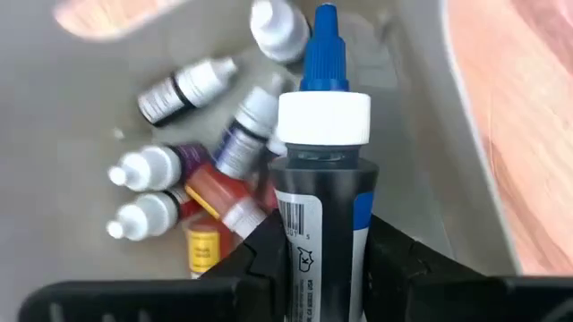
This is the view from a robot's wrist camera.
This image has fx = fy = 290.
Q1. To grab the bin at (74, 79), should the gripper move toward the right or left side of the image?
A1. Left

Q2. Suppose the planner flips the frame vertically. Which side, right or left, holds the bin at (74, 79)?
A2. Left

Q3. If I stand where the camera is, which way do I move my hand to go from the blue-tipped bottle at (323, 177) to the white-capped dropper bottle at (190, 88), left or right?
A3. Left

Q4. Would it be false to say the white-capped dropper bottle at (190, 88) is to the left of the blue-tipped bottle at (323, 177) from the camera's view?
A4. No

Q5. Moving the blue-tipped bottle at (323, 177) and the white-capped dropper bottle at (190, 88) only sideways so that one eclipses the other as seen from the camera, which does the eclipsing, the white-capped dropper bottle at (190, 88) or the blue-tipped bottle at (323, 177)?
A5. The blue-tipped bottle

